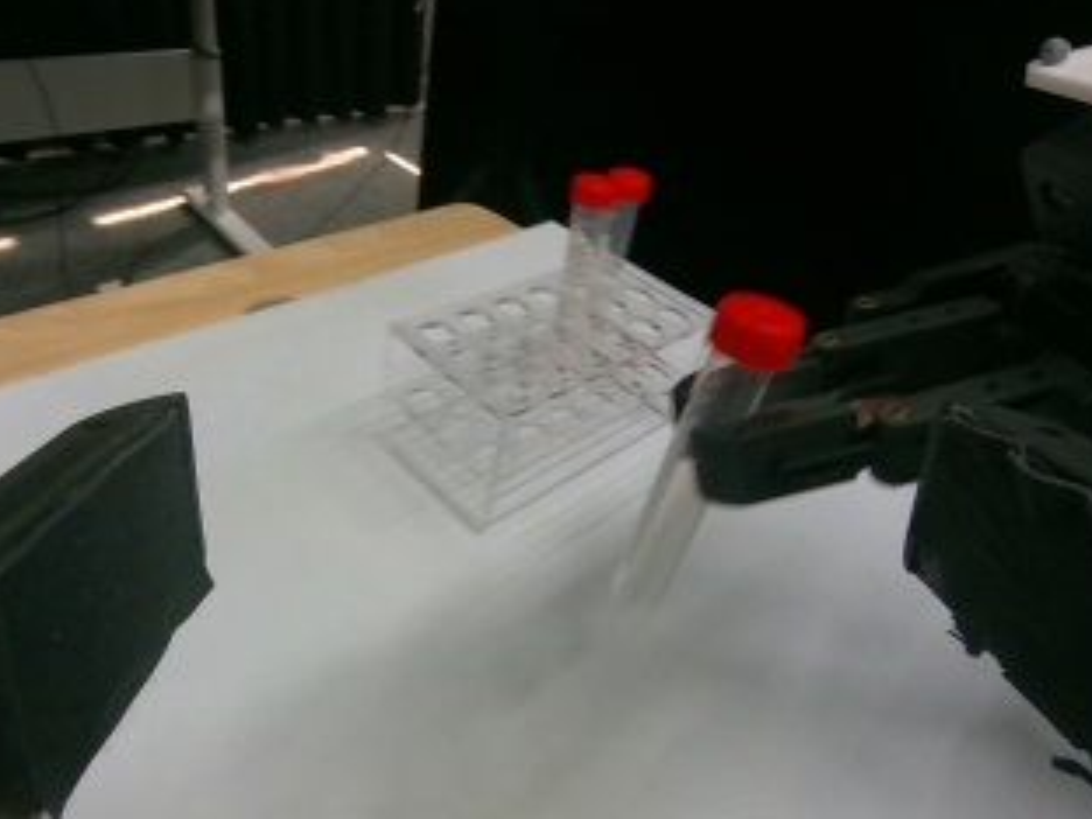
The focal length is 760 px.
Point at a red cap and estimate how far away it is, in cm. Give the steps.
Position in the image: (757, 330)
Edge pixels: (718, 312), (796, 351)
Apparent span = sqrt((796 - 718)^2 + (351 - 312)^2) = 87 px
True span ≈ 2.0 cm
Depth = focal length * true span / apparent span = 760 * 2.0 / 87 = 17.5 cm
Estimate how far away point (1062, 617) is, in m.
0.070
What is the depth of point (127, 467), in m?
0.076
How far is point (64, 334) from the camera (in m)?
0.464
